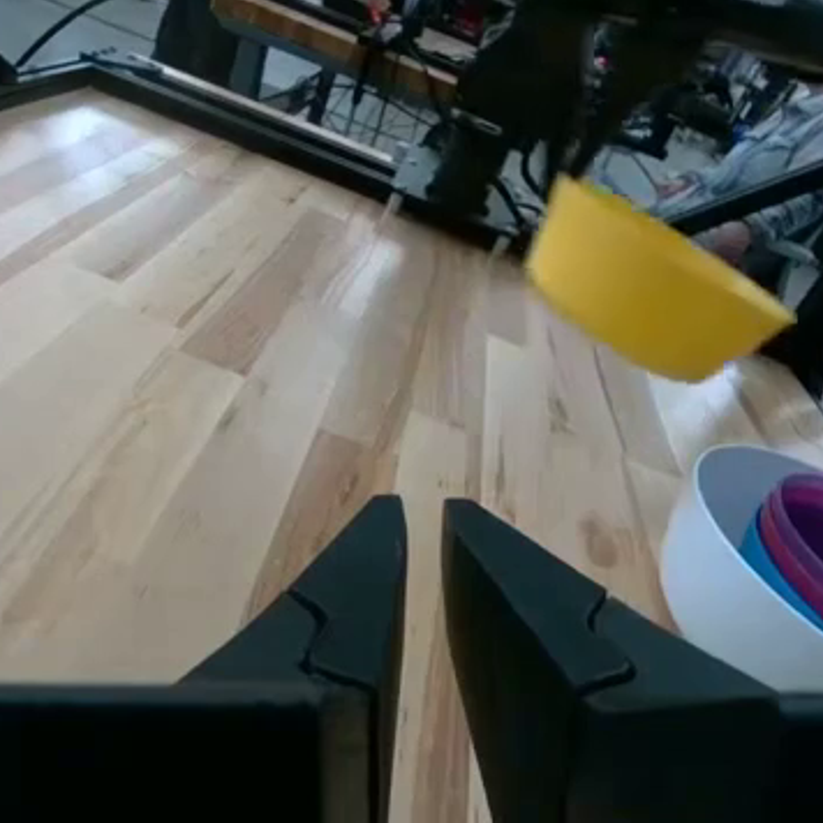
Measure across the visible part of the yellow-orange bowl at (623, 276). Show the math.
Actual size ≈ 10.0 cm
Opposite edges: (544, 227), (744, 352)
Size in the image = √((744 - 544)² + (352 - 227)²) = 236 px
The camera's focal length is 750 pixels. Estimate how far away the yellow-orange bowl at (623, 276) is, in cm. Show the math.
Distance from the camera = focal length · actual size / size in the image = 750 · 10.0 / 236 = 31.8 cm
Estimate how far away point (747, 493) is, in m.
0.394
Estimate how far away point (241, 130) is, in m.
0.738
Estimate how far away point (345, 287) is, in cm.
53.4
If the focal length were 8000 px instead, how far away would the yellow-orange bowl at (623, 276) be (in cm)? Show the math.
Distance from the camera = focal length · actual size / size in the image = 8000 · 10.0 / 236 = 339.0 cm
